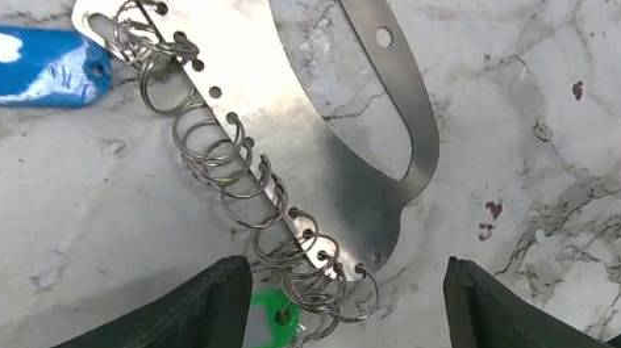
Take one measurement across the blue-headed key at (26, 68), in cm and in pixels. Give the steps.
Physical span ≈ 2.2 cm
Endpoints: (25, 105), (28, 28)
Apparent span = sqrt((28 - 25)^2 + (105 - 28)^2) = 77 px
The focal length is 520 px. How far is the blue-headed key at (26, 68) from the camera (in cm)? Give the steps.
Distance from the camera = focal length * physical span / apparent span = 520 * 2.2 / 77 = 14.9 cm
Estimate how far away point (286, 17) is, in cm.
18.6
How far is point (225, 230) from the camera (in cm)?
18.1
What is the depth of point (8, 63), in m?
0.145
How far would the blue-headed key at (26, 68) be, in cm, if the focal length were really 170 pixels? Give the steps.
Distance from the camera = focal length * physical span / apparent span = 170 * 2.2 / 77 = 4.9 cm
